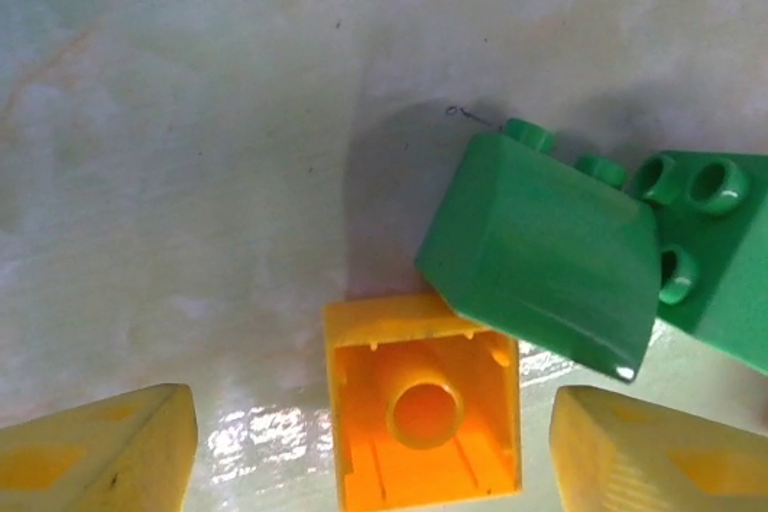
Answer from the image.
Q: If the picture were flipped upside down, would the orange lego at 425,381 be above the green brick at 537,250?
A: yes
Q: Would it be wrong to say the green brick at 537,250 is in the right half of the picture?
A: no
